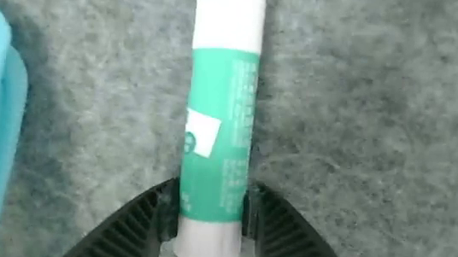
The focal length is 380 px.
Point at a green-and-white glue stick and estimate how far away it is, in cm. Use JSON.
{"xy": [219, 115], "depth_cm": 10.8}
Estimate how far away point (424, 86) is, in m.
0.122
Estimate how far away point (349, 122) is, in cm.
12.4
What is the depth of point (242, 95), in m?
0.109
